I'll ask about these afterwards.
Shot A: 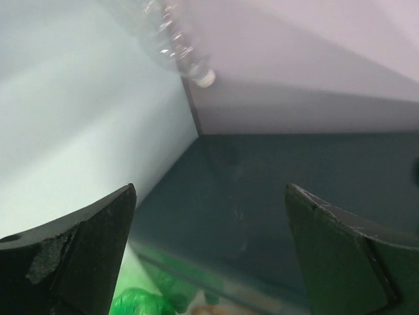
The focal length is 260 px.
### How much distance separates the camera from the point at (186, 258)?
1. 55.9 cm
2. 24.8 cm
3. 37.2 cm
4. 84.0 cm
2.

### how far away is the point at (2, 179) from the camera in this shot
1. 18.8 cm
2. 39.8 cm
1.

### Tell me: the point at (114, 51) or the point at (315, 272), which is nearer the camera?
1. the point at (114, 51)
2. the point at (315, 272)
2.

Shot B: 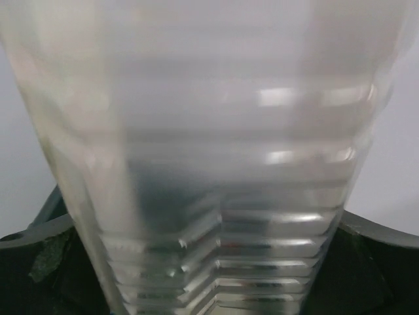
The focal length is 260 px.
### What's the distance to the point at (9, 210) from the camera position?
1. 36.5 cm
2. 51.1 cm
1.

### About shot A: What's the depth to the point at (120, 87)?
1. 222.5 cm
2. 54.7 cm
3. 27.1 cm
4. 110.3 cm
3.

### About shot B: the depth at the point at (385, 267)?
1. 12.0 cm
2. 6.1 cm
2.

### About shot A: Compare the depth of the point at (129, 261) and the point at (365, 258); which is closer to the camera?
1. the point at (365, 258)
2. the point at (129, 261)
1.

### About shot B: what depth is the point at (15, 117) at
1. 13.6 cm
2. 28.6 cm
2.

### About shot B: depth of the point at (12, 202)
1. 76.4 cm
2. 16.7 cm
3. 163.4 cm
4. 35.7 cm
4.

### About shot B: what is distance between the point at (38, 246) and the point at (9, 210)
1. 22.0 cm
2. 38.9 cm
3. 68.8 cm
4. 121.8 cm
2.

